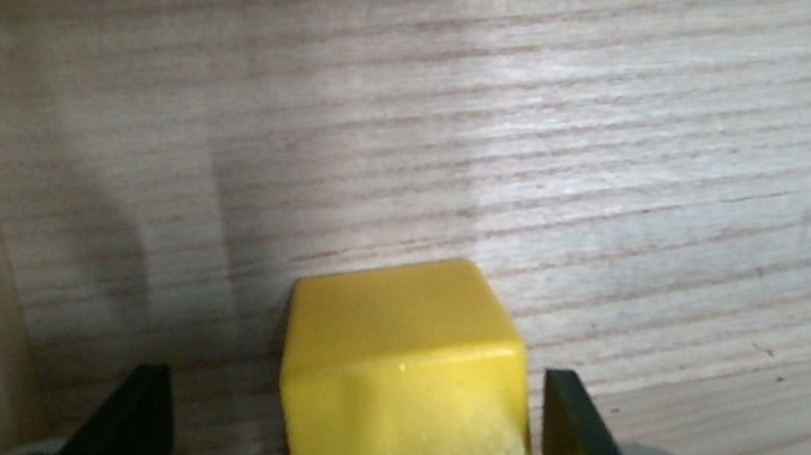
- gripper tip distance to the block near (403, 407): 0.036 m
